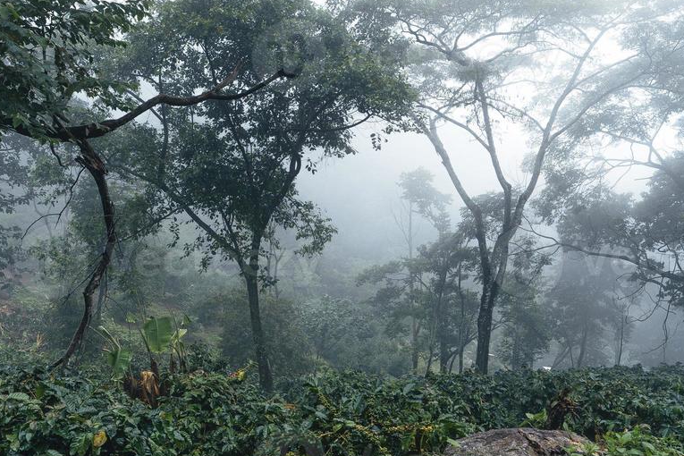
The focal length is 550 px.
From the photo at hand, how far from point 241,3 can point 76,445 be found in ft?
39.5

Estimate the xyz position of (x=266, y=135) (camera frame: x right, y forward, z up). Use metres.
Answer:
(-1.98, 14.72, 2.35)

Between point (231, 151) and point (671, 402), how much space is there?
11.4m

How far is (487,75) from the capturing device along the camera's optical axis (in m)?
16.7

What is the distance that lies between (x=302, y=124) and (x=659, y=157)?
15.2 metres

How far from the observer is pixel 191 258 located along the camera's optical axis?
36838 mm

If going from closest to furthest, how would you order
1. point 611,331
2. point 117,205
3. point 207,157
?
1. point 207,157
2. point 117,205
3. point 611,331

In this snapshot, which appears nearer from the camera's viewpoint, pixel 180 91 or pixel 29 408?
pixel 29 408

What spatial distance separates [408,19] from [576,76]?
5.39m

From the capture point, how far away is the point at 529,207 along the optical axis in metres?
24.6

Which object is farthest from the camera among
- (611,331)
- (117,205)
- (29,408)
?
(611,331)

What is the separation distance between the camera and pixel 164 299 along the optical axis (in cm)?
2927

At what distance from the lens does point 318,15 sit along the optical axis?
46.0 feet

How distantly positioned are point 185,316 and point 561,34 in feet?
45.7

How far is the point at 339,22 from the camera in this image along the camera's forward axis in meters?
14.3

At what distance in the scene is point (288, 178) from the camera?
14.9 meters

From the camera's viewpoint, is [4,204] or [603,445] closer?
[603,445]

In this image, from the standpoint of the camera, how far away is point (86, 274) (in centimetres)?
2171

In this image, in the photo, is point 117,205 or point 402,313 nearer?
point 117,205

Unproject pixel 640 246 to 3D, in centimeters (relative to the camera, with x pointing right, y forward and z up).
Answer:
(1163, 2121, -78)

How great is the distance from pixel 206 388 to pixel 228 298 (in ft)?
57.6

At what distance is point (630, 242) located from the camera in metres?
21.3

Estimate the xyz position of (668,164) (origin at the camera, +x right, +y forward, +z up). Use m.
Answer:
(13.03, 22.10, 2.43)
